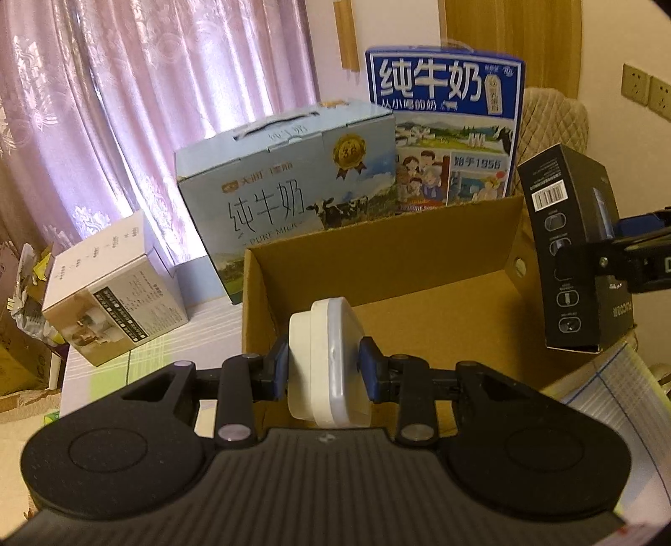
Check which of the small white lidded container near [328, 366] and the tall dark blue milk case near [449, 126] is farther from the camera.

The tall dark blue milk case.

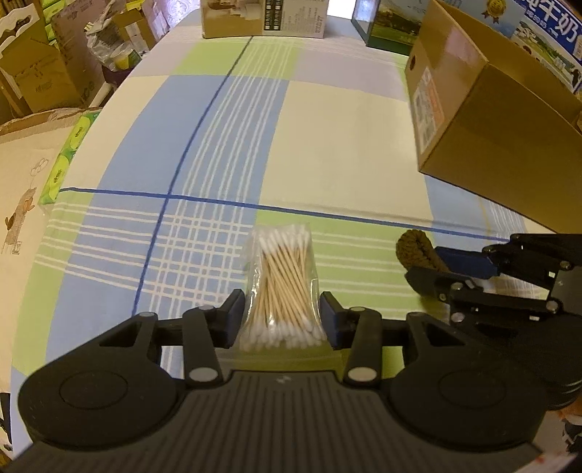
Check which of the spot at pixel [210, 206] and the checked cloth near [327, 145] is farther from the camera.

The checked cloth near [327, 145].

